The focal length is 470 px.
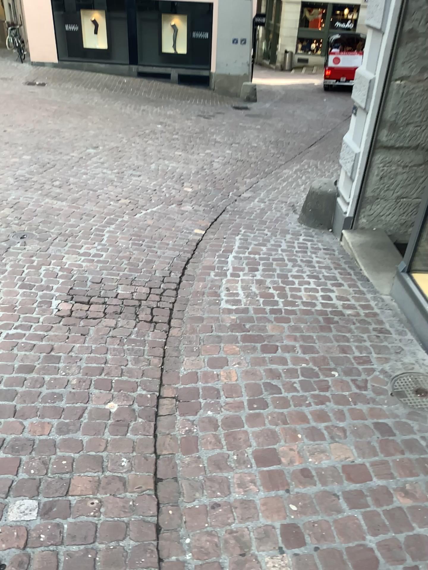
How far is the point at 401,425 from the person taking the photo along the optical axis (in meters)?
2.05

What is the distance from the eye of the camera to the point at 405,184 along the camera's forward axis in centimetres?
396

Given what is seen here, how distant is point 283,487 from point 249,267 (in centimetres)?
203

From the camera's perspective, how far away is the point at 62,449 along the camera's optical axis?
185 centimetres

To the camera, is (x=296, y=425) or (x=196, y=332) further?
(x=196, y=332)

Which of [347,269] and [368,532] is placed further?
[347,269]

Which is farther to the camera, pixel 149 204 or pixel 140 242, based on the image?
pixel 149 204

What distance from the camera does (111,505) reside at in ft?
5.42

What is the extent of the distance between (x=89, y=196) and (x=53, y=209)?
1.66 ft

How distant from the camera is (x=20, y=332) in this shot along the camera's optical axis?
8.46 feet

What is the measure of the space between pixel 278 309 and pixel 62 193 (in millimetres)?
2851

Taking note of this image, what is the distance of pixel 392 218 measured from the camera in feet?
13.5

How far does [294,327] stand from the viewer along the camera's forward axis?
2.78m

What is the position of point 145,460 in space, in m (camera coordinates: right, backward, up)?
(-0.27, -1.84, -0.71)

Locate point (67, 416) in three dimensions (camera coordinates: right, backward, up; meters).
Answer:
(-0.62, -2.02, -0.59)

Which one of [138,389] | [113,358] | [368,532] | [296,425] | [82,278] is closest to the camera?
[368,532]

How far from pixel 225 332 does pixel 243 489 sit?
110cm

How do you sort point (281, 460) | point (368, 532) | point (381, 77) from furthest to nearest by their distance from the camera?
1. point (381, 77)
2. point (281, 460)
3. point (368, 532)

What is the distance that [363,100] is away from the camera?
3.63m

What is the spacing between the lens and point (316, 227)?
444 centimetres

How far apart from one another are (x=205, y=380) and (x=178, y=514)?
754 mm

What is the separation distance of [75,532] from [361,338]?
178 cm

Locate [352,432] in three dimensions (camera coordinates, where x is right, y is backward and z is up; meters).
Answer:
(0.59, -2.00, -0.65)
